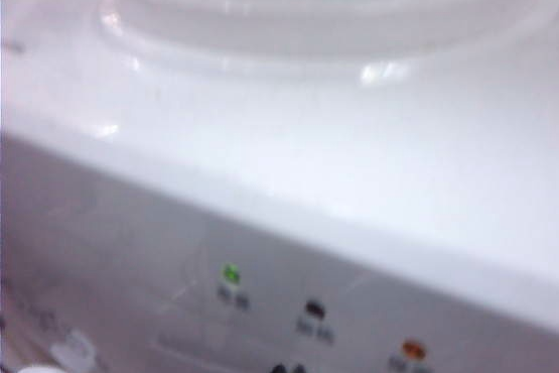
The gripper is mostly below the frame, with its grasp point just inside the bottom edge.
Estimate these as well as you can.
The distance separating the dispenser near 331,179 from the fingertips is 4 cm.
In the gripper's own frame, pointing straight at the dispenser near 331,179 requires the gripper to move up.
